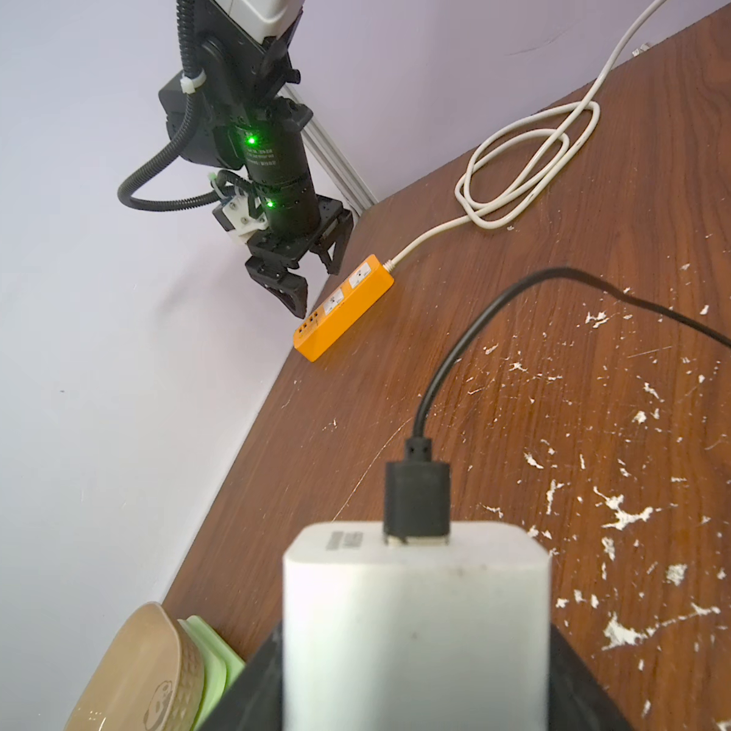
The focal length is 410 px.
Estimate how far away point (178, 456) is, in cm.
54.5
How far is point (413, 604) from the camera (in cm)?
6.5
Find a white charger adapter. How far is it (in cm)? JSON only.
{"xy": [415, 608], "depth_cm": 6.5}
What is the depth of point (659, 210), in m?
0.330
